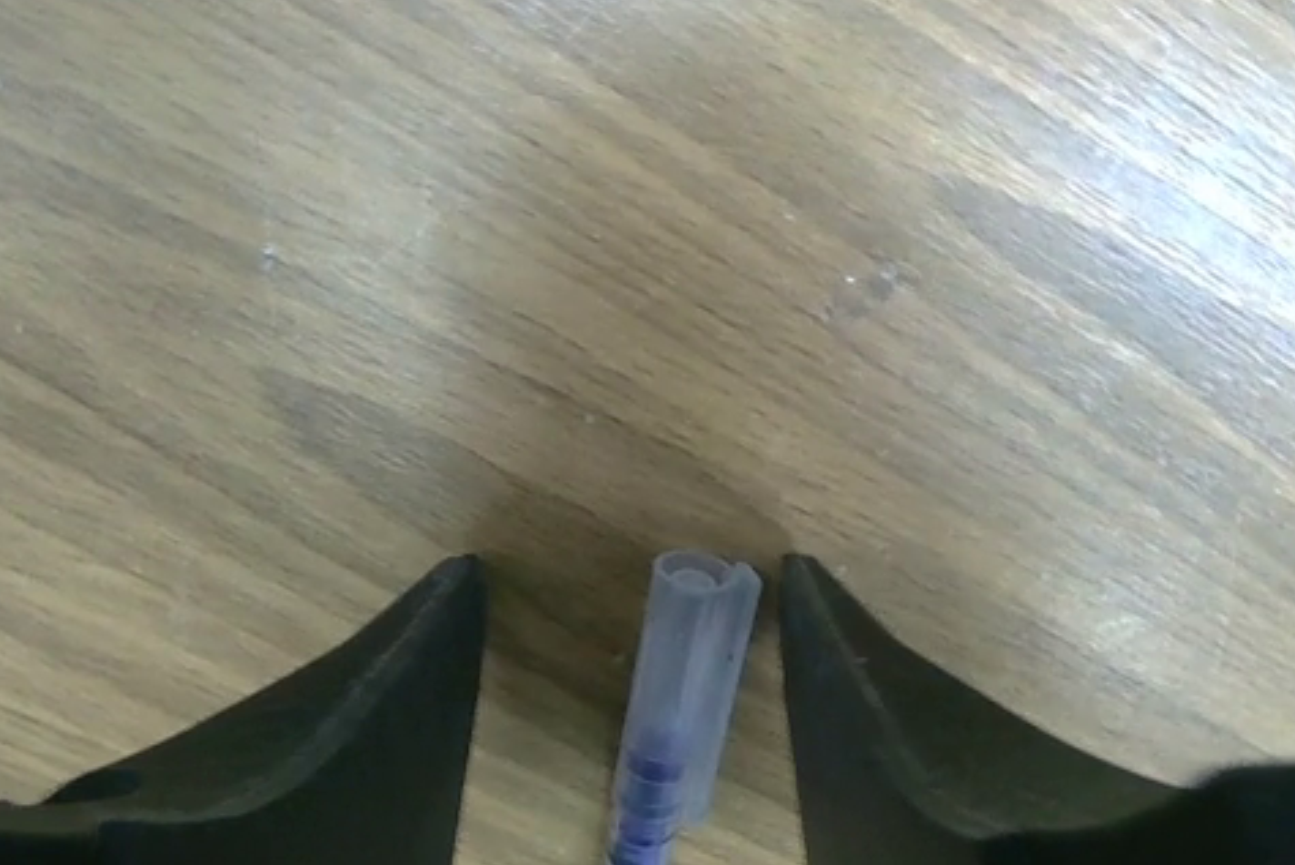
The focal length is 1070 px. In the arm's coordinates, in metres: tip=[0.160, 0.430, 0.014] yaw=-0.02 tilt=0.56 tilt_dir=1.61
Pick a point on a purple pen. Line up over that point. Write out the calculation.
Purple pen: at (704, 601)
Where the gripper would land: (630, 578)
Offset right in the image ≈ 0.011 m
Offset up in the image ≈ 0.001 m
Image right, in the arm's axes = (cos(yaw), sin(yaw)) = (cos(-0.02), sin(-0.02)) = (1.000, -0.020)
Image up, in the arm's axes = (-sin(yaw), cos(yaw)) = (0.020, 1.000)
Move = offset right × image right + offset up × image up = 0.011 × (1.000, -0.020) + 0.001 × (0.020, 1.000) = (0.011, 0.001) m
Target = tip + move = (0.160, 0.430) + (0.011, 0.001) = (0.171, 0.431) m
Length of the move = √(0.011² + 0.001²) = 0.011 m
Lined up already (within 0.02 m)? 0.011 < 0.02, so yes
